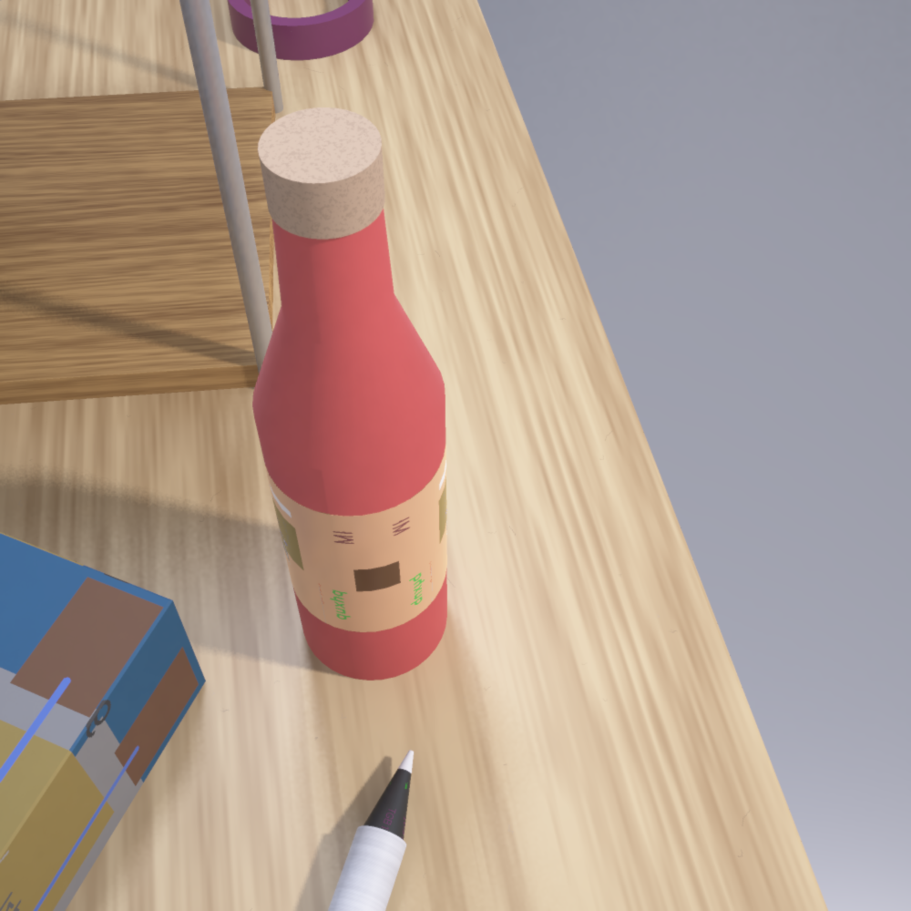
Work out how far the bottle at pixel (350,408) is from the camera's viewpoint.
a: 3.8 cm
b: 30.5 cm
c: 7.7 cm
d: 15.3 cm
b

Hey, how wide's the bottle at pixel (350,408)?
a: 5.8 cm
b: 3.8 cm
a

